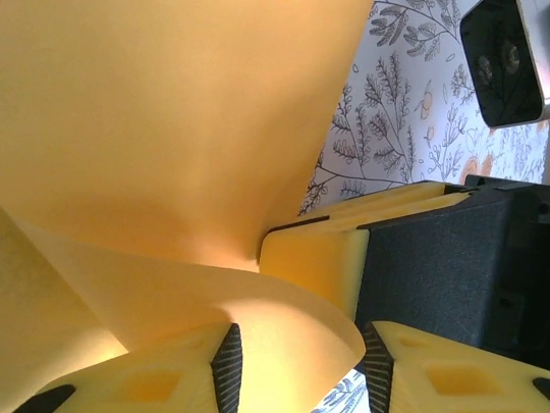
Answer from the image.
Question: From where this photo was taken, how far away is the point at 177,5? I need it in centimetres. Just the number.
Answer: 8.6

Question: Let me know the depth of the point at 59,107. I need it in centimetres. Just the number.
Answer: 7.7

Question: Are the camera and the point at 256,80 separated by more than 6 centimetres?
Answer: yes

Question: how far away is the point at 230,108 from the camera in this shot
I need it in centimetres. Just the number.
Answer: 10.5

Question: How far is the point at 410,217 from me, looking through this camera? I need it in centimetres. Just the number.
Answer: 9.9

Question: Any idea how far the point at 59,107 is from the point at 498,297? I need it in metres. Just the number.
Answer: 0.112

